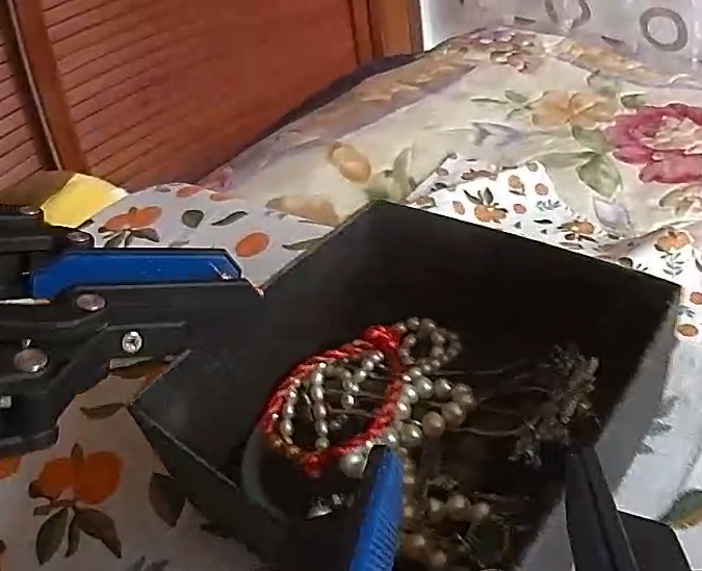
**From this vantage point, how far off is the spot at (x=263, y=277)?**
13.1 in.

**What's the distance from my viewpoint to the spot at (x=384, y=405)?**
8.4 in.

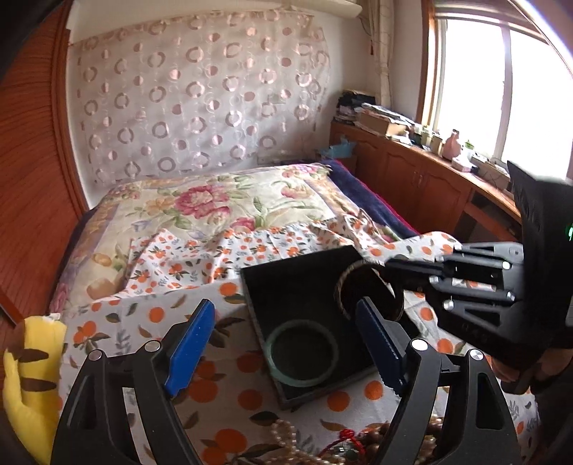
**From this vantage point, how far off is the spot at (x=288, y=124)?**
72.0 in.

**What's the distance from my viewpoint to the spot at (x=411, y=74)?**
50.2 in.

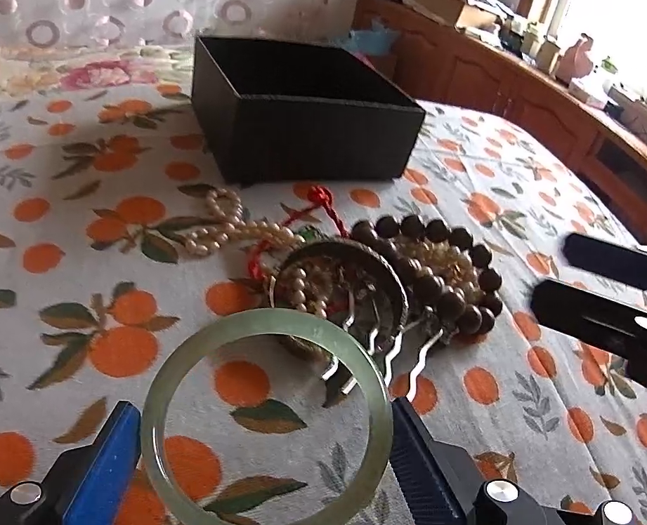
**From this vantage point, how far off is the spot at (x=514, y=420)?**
7.1 in.

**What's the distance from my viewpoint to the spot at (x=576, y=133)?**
48.1 in.

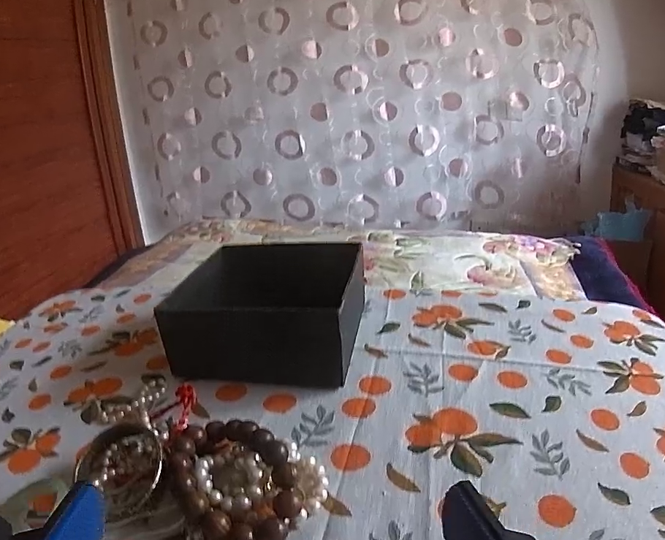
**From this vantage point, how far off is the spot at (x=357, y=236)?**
57.1 in.

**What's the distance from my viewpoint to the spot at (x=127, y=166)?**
89.0 in.

